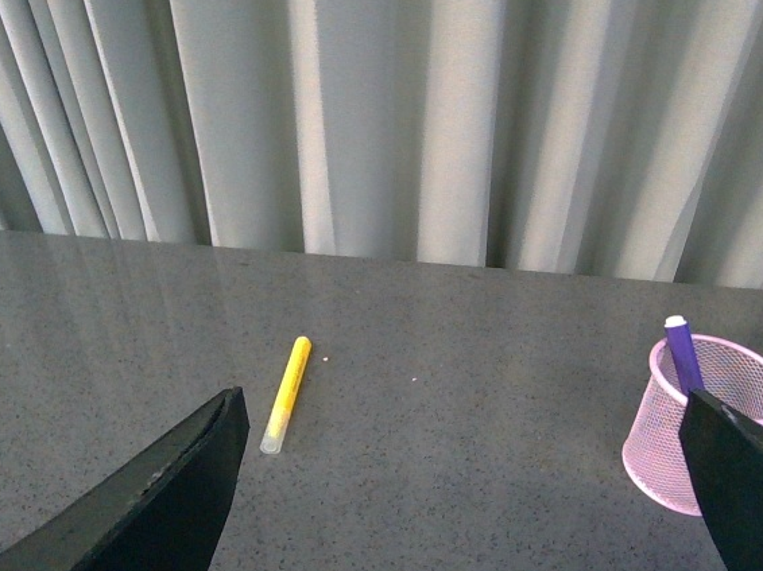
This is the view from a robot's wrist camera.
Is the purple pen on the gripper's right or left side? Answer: right
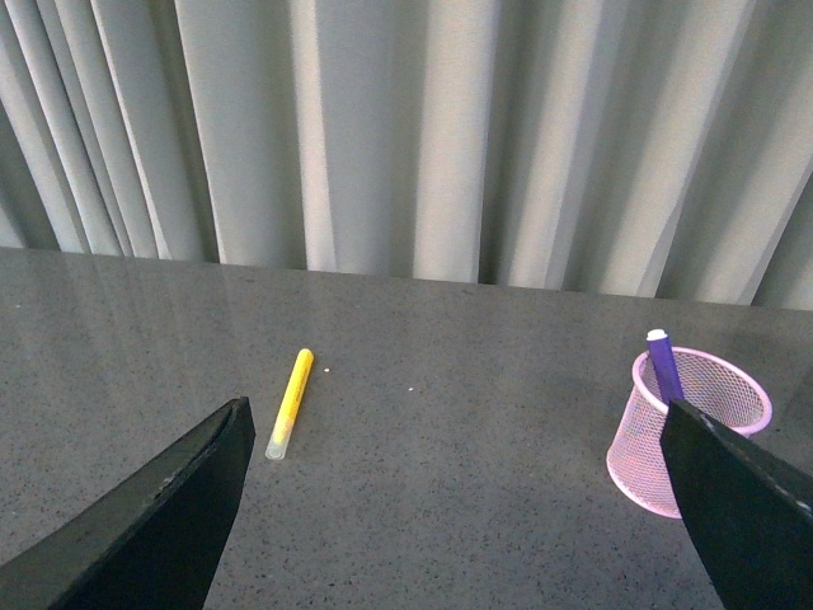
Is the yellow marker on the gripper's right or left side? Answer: left
